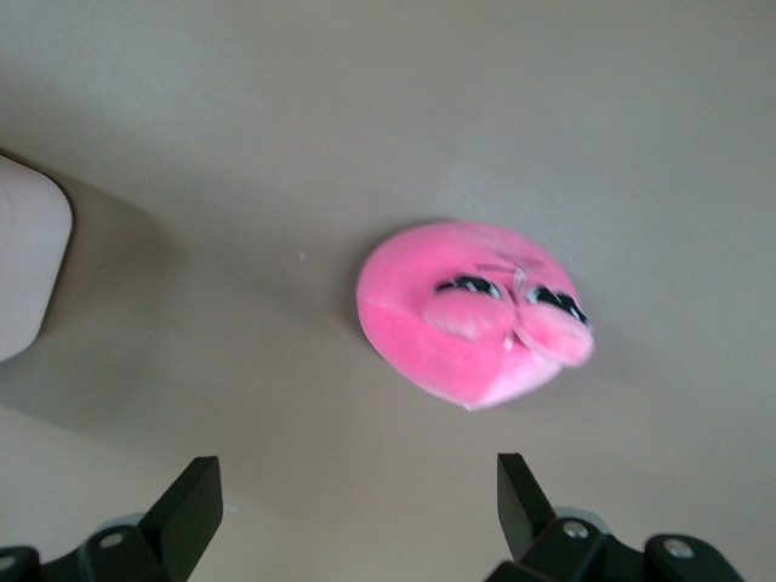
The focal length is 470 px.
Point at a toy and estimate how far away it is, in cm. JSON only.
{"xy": [469, 309], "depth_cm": 28.7}
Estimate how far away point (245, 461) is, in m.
0.504
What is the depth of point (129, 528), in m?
0.107
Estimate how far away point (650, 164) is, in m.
0.448
